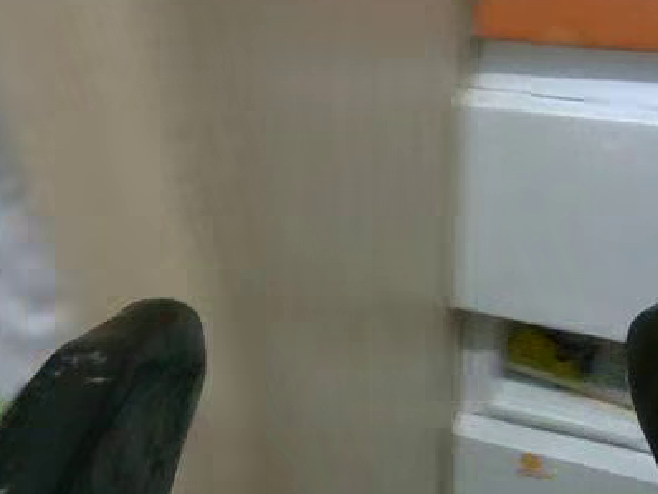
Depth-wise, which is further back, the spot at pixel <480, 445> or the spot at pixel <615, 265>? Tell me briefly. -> The spot at pixel <480, 445>, by depth.
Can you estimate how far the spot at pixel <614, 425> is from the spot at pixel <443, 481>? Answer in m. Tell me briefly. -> About 0.154 metres apart.
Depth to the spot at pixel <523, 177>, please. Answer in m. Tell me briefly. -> 0.389 metres, roughly.
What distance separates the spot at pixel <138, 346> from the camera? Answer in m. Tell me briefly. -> Around 0.077 metres.
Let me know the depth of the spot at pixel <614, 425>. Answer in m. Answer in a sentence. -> I'd say 0.485 metres.
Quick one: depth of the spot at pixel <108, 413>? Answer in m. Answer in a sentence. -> The depth is 0.066 metres.
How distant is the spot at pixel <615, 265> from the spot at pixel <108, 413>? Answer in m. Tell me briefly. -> approx 0.378 metres
